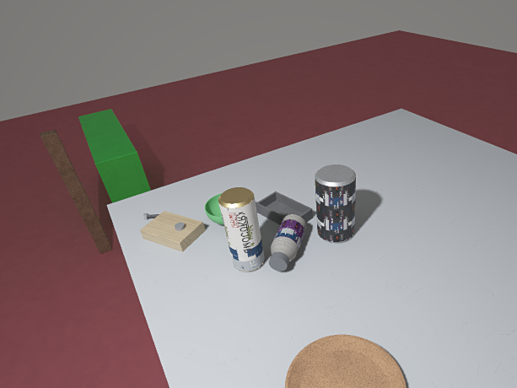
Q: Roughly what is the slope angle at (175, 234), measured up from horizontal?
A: 2°.
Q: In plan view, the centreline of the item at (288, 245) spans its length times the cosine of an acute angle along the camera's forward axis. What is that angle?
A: 24°.
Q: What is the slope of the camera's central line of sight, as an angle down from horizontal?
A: 32°.
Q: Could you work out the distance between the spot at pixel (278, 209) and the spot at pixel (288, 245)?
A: 15.7 centimeters.
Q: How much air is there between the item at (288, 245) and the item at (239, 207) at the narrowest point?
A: 1.2 centimeters.
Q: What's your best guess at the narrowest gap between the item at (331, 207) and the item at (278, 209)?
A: 2.8 centimeters.
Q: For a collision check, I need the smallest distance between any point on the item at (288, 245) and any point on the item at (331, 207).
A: 1.9 centimeters.
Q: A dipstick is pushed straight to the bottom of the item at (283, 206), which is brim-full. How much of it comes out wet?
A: 1.7 centimeters.
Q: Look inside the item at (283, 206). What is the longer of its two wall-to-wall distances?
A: 9.1 centimeters.
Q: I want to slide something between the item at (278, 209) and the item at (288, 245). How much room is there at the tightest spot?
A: 0.5 centimeters.
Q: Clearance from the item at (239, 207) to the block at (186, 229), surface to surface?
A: 9.8 centimeters.
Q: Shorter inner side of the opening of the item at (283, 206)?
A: 4.6 centimeters.
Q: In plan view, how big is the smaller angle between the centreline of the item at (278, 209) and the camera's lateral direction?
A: 48°.
